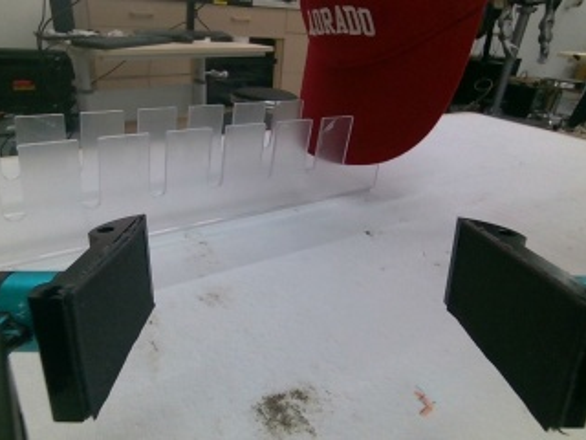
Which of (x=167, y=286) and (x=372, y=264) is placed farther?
(x=372, y=264)

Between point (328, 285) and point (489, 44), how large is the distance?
3633 mm

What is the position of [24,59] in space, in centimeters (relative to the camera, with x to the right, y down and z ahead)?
(-151.6, -90.8, 211.2)

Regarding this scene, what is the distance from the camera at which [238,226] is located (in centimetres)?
27.7

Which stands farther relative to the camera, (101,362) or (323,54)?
(323,54)

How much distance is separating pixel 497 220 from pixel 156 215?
0.847 feet

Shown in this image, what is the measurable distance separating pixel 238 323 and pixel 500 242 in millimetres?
133

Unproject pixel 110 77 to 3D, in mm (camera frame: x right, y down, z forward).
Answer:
(-1004, -782, 2105)

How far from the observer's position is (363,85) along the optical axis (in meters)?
0.296

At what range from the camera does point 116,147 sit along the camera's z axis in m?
0.217

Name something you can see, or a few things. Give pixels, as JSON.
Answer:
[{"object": "clear slotted rack", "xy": [147, 173]}]

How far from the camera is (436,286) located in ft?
0.774

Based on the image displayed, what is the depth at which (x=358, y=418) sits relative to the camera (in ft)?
0.503

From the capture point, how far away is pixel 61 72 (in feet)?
7.095

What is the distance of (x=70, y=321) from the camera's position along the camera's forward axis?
60mm

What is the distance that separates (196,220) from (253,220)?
0.041 m

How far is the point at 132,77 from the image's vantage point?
7.050ft

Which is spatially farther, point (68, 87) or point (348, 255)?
point (68, 87)
